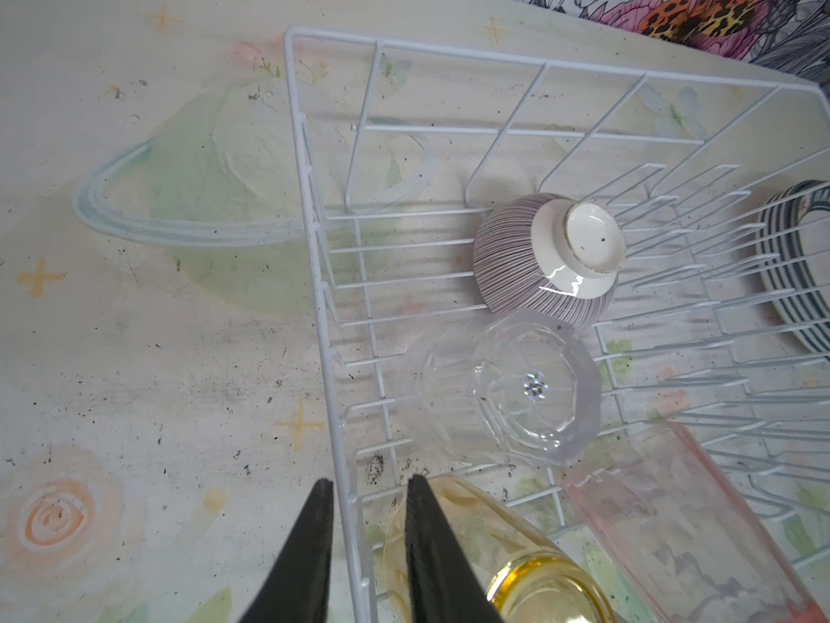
Is the dish rack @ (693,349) on the gripper's right or left side?
[1] left
[2] right
Answer: 2
Along the tool's pointing axis, how far past the tip is the dish rack?
[1] 8.6 inches
[2] 5.4 inches
[3] 3.4 inches
[4] 2.1 inches
Answer: 1
